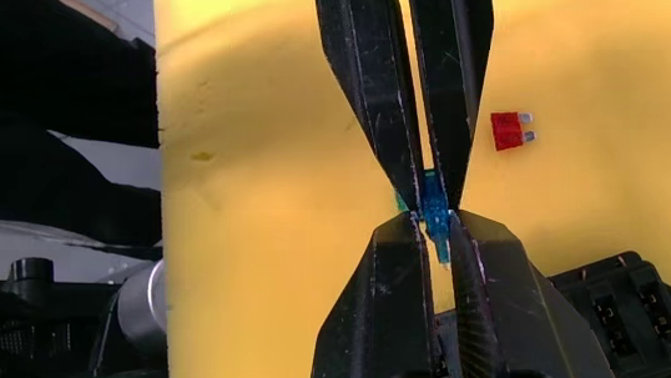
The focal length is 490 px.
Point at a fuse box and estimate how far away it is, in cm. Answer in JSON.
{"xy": [615, 321], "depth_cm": 16.9}
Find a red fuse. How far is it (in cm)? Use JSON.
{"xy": [511, 131], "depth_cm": 21.7}
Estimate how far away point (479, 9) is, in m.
0.098
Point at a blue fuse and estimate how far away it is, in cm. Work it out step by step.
Location: (434, 206)
Edge pixels: (435, 170), (435, 243)
Apparent span = 243 - 170 = 73 px
Real span ≈ 1.5 cm
Distance = focal length * real span / apparent span = 490 * 1.5 / 73 = 10.1 cm
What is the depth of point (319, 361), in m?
0.064
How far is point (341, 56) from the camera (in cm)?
9.9
